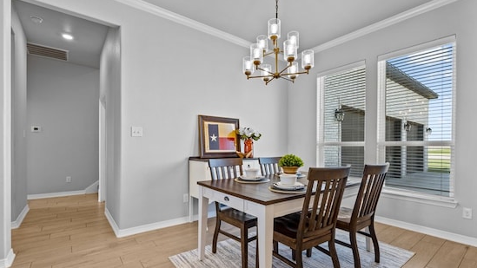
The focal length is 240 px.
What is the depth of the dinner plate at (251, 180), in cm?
222.9
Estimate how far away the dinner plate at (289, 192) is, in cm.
176.7
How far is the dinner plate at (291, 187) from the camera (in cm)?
185.1
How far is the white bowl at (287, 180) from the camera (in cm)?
190.6
